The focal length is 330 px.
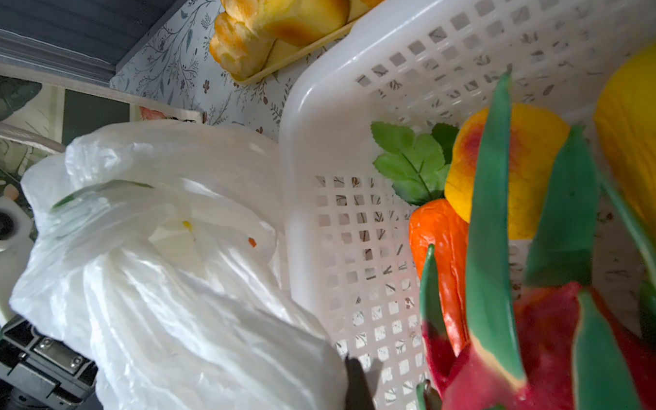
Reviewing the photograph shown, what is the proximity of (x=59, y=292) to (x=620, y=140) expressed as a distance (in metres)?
0.232

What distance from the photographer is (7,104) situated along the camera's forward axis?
0.326m

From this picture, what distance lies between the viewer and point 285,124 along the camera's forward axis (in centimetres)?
18.2

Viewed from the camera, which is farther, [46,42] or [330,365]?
[46,42]

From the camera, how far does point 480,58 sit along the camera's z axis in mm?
154

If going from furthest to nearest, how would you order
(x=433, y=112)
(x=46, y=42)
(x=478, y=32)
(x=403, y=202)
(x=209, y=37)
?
1. (x=46, y=42)
2. (x=209, y=37)
3. (x=403, y=202)
4. (x=433, y=112)
5. (x=478, y=32)

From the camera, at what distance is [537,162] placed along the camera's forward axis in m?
0.136

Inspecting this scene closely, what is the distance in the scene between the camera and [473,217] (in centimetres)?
11.9

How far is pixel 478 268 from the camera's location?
0.382 feet

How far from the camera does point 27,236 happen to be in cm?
25.7

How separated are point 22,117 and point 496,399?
444 millimetres

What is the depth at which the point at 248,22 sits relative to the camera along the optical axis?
1.058ft

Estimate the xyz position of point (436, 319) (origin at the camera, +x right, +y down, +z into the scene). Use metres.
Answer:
(0.058, 0.057, 0.173)

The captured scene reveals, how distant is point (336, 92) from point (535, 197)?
0.107 m

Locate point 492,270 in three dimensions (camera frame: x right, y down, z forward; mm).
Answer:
(56, 21, 109)

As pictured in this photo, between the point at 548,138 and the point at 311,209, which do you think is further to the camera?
the point at 311,209

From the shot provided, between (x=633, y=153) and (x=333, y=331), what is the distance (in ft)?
0.502

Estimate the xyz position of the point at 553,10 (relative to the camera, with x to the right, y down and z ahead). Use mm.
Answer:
(93, -75, 127)

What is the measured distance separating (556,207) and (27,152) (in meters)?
0.439

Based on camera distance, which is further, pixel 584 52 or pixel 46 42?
pixel 46 42

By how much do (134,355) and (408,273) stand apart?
150mm

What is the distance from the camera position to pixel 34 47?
0.654 metres

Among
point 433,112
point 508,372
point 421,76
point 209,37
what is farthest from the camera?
point 209,37
